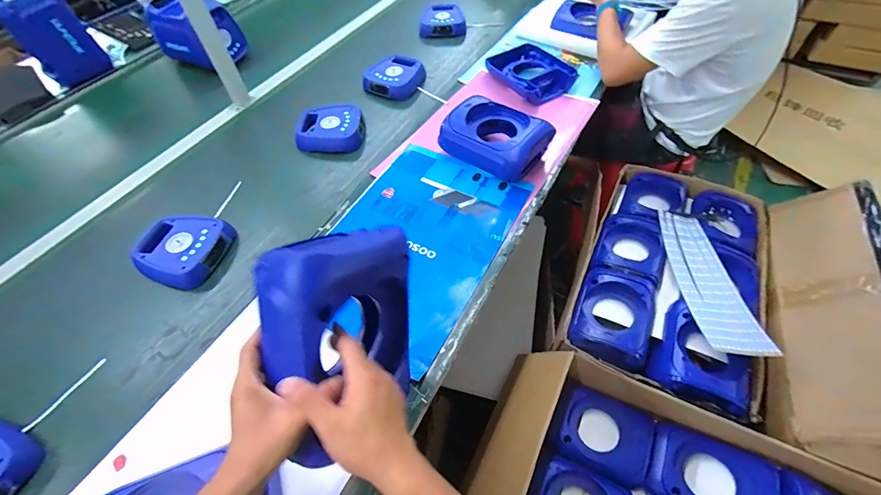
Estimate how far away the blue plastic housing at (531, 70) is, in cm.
107.1
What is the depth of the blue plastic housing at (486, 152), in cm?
88.8
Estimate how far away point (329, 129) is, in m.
0.979
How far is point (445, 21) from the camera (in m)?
1.253
